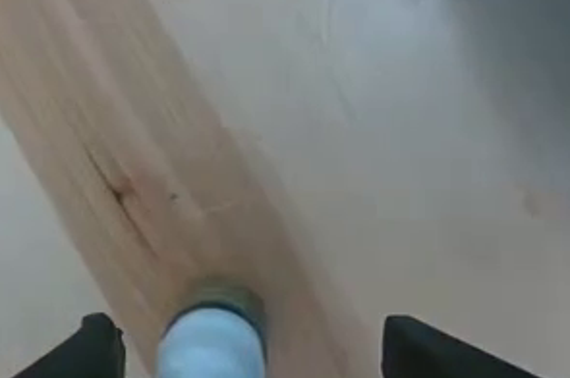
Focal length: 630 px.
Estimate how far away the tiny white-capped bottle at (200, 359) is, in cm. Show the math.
Physical span ≈ 1.7 cm
Endpoints: (159, 359), (265, 359)
Span in the image = 265 - 159 = 106 px
Distance from the camera = focal length * physical span / span in the image = 630 * 1.7 / 106 = 10.1 cm
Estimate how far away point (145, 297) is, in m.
0.133
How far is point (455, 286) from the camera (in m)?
0.126
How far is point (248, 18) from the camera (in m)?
0.125
